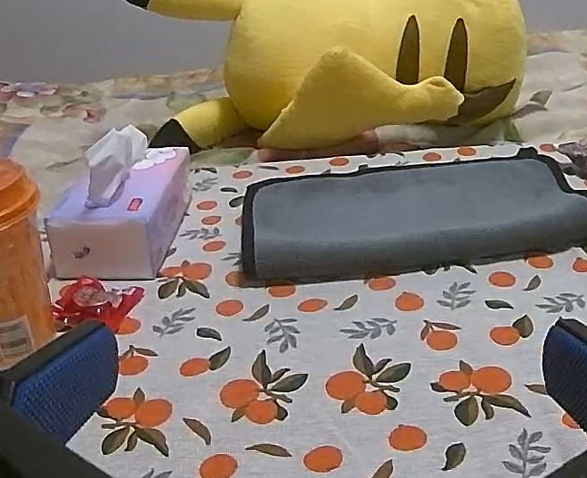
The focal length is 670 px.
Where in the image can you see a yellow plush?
(364,46)

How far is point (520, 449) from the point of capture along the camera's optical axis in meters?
0.34

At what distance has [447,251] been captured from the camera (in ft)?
1.68

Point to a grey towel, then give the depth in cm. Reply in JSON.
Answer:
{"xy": [418, 218], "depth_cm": 55.3}

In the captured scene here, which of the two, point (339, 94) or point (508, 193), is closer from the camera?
point (508, 193)

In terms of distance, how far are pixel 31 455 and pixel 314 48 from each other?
720 millimetres

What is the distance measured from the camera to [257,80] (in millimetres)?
775

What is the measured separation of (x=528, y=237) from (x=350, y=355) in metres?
0.19

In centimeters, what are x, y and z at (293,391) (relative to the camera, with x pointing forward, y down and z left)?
(40.2, 9.4, 0.1)

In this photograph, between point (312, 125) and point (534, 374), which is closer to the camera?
point (534, 374)

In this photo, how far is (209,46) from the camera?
1838 mm

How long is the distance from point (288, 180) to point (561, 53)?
2.150 ft

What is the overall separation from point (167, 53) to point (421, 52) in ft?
4.05

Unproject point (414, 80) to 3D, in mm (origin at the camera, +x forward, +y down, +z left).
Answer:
(779, -190, -146)

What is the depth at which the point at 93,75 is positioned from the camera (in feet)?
6.11

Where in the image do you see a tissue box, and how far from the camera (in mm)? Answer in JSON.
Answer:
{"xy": [123, 220], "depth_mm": 511}

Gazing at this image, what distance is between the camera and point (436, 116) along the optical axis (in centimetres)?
76.3

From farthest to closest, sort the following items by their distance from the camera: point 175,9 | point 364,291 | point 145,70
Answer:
point 145,70 > point 175,9 > point 364,291

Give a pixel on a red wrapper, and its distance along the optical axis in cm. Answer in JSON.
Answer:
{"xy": [92, 300], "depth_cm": 48.4}

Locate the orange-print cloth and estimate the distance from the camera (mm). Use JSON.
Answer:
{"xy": [329, 394], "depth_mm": 397}

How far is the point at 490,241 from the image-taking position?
0.51m

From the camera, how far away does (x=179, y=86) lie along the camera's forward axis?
3.540 feet
